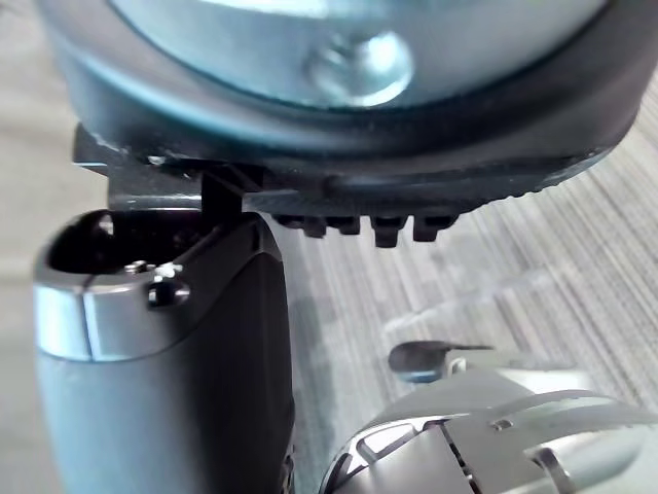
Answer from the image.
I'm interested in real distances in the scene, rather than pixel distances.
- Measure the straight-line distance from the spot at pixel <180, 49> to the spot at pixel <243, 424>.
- 65 mm
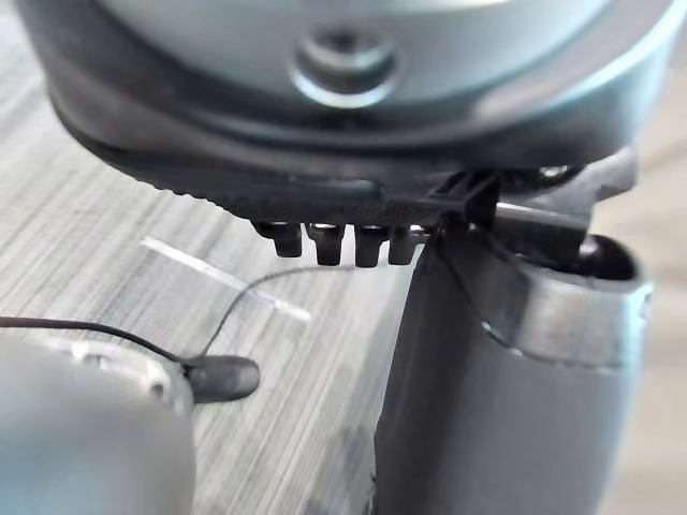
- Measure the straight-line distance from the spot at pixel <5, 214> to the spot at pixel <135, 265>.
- 208 mm
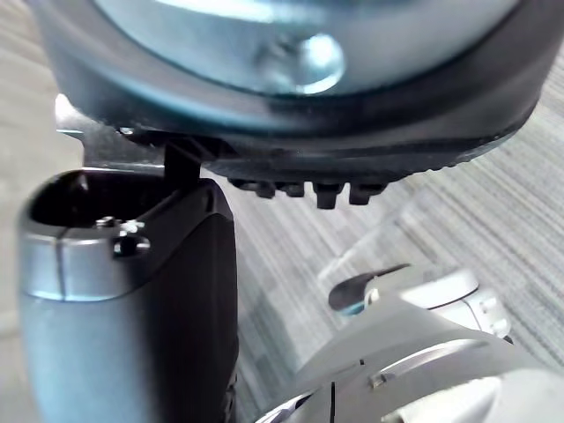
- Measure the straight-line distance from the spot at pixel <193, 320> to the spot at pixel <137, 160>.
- 36 mm
